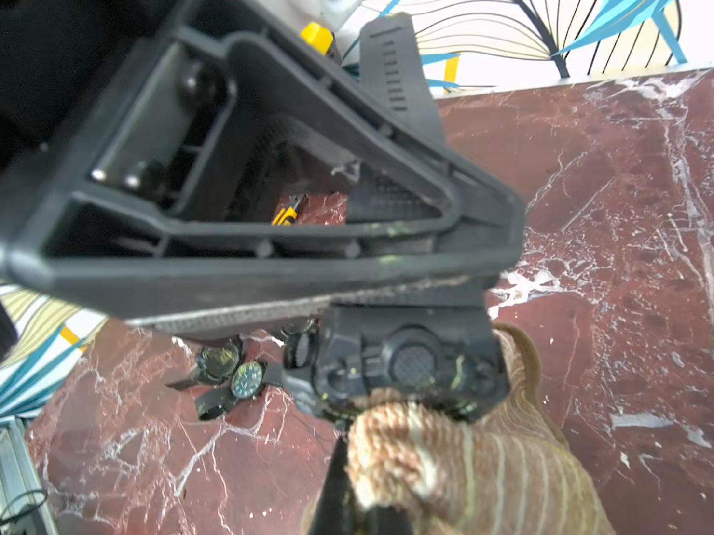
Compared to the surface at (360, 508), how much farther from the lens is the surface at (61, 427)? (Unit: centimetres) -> 43.5 centimeters
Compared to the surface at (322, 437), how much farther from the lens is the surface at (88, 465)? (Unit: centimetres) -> 12.3 centimeters
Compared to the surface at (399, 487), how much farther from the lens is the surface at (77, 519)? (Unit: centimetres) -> 33.0 centimeters
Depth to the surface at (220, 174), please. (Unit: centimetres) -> 6.6 centimeters
